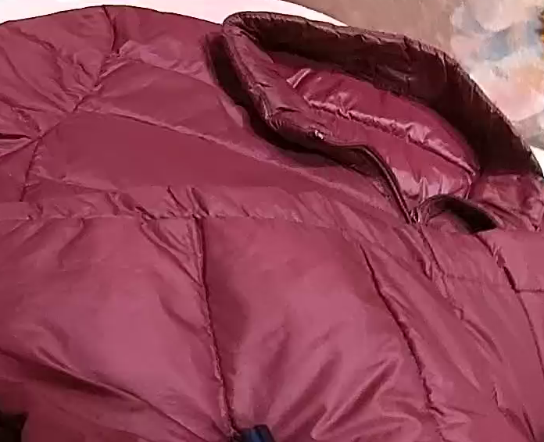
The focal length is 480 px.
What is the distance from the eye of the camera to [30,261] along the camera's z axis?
11.4 centimetres

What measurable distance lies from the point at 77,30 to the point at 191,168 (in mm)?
128

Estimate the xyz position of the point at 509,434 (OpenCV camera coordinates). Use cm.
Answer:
(9.1, 6.9, 14.9)

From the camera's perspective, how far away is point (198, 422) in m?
0.104

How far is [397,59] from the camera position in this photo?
32.4 cm

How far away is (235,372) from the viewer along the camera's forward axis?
115 mm

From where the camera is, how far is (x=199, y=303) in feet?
0.409

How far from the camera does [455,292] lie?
0.655 feet

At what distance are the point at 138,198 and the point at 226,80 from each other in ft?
0.483

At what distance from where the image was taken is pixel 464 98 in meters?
0.334

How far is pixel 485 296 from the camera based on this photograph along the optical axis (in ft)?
0.690

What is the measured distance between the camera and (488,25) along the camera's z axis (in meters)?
0.440

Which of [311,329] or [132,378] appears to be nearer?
[132,378]

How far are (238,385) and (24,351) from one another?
0.053 meters

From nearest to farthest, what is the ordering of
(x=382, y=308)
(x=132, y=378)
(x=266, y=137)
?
(x=132, y=378)
(x=382, y=308)
(x=266, y=137)

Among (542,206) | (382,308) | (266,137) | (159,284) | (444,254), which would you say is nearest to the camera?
(159,284)

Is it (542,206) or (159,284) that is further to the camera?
(542,206)

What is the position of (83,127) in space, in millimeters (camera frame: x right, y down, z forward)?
(-76, -41, 188)

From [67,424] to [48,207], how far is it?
71 millimetres

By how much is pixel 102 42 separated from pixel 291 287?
18.9cm

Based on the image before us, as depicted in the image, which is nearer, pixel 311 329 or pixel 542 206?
pixel 311 329

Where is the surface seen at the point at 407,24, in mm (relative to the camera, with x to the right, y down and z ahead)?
(148, -202, 455)

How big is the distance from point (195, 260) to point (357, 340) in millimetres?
51
